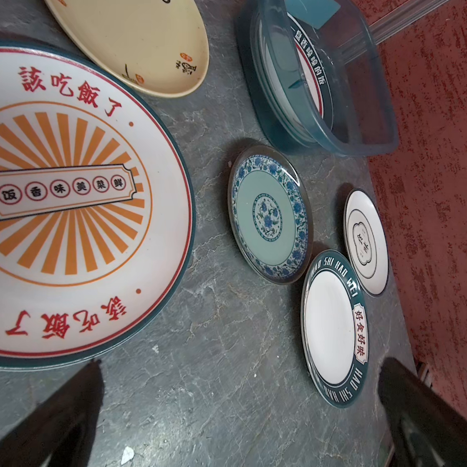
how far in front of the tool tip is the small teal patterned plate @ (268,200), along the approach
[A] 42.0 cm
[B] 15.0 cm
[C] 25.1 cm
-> C
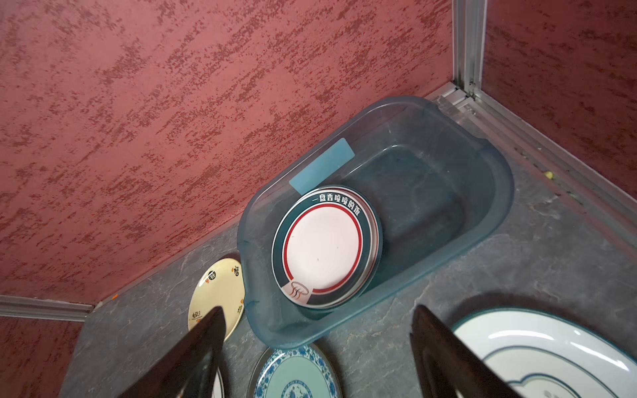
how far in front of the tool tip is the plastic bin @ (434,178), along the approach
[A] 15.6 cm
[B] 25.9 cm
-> B
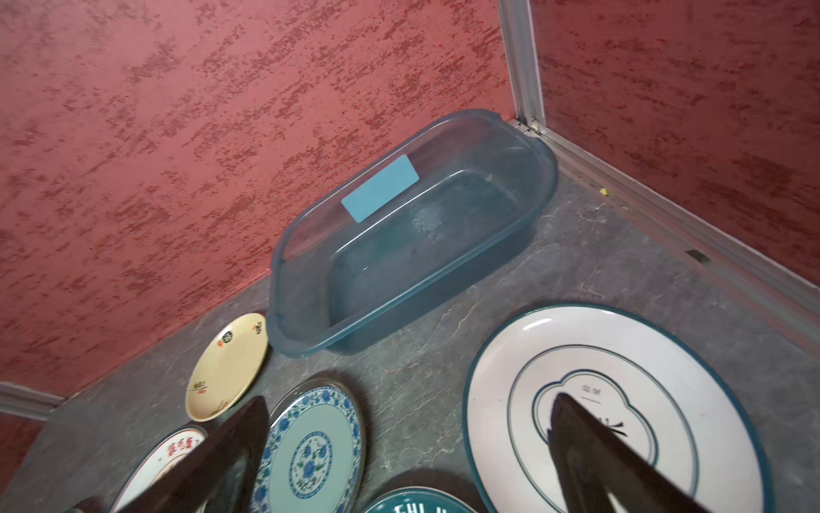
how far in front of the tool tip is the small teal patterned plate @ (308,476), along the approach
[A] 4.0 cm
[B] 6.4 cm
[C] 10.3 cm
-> C
